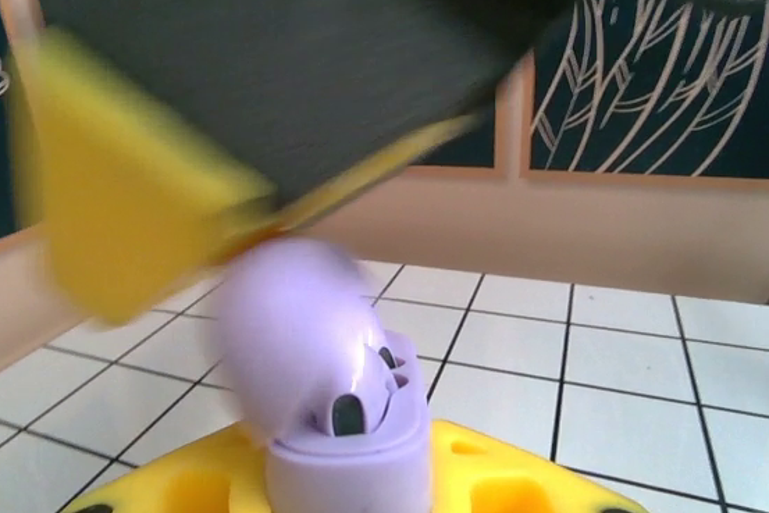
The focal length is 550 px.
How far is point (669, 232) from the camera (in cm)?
63.1
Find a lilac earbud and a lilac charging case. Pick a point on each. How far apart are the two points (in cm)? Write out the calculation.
Lilac earbud: at (366, 396), depth ≈ 6.2 cm
Lilac charging case: at (345, 501), depth ≈ 5.8 cm
Offset across the image ≈ 1.0 cm
Depth offset = 6.2 - 5.8 = 0.4 cm
Straight-line distance = √(offset across the image² + depth offset²) = √(1.0² + 0.4²) = 1.1 cm
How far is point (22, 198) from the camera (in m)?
0.571
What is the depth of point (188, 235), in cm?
6.5
